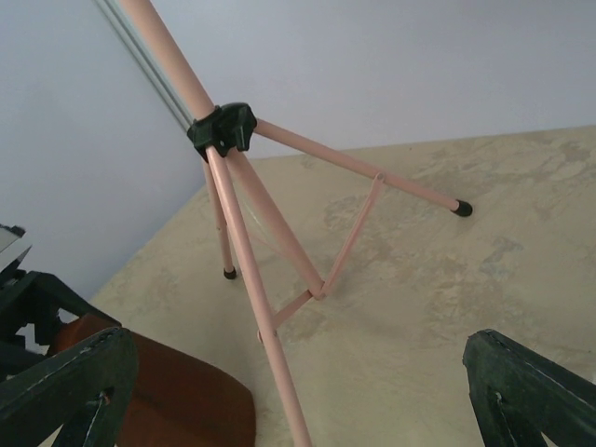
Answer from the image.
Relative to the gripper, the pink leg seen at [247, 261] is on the left.
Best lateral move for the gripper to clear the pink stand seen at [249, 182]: right.
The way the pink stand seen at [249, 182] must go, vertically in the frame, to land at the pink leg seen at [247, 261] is down.
